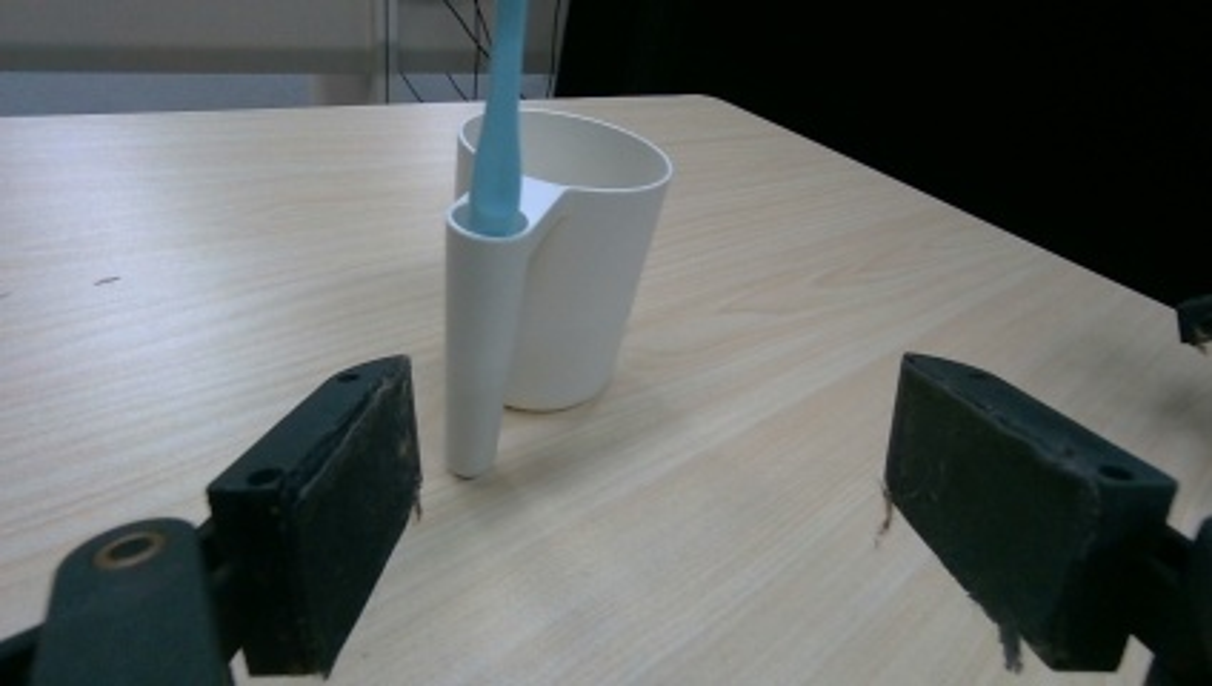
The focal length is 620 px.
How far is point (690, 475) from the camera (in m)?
0.234
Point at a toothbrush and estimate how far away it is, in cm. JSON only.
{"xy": [493, 201], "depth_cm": 14.8}
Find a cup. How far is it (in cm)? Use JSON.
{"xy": [544, 281], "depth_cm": 20.6}
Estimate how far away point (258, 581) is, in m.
0.064
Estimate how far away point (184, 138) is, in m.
0.387
